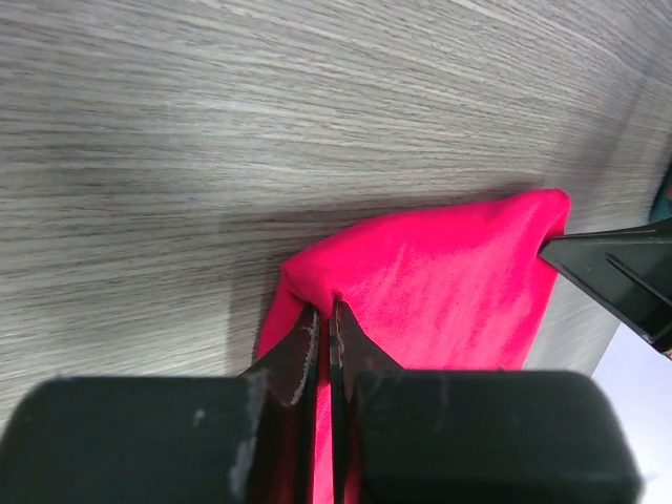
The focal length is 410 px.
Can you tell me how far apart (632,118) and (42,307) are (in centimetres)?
37.1

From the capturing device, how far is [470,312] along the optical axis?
22.8 cm

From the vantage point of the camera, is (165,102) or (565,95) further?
(565,95)

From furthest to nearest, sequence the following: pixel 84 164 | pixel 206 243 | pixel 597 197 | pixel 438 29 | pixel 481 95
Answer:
pixel 597 197
pixel 481 95
pixel 438 29
pixel 206 243
pixel 84 164

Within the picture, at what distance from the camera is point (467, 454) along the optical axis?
0.100 feet

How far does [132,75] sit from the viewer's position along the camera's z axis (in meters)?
0.099

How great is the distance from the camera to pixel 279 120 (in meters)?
0.128

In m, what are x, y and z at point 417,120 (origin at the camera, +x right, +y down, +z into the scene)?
(0.032, -0.054, 0.166)

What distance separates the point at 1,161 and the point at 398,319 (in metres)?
0.149

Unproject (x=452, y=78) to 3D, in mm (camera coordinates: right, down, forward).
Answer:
(47, -72, 168)

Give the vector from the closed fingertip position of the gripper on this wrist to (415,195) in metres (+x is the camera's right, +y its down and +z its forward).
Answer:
(0.038, -0.044, 0.036)

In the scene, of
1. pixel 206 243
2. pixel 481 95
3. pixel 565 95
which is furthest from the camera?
pixel 565 95

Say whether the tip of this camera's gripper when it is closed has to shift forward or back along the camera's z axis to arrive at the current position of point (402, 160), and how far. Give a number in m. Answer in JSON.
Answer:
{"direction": "forward", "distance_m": 0.021}

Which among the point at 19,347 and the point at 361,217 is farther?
the point at 361,217

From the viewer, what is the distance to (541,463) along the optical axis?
0.030 meters

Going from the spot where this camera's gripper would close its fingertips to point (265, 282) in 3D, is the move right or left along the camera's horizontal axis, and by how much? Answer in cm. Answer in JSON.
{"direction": "left", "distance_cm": 2.3}

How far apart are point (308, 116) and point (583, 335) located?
491 mm

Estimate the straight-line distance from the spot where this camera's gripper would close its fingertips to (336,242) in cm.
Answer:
2.4

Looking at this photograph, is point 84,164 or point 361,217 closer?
point 84,164

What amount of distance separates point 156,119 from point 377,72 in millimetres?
77

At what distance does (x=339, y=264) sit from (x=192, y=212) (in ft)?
0.173

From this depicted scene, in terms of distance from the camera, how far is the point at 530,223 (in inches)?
9.06

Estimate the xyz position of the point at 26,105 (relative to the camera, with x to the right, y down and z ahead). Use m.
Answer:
(-0.068, -0.033, 0.090)

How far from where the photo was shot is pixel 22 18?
8.4cm

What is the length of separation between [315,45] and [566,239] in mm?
193

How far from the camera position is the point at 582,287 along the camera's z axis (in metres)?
0.246

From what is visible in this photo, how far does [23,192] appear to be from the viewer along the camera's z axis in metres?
0.096
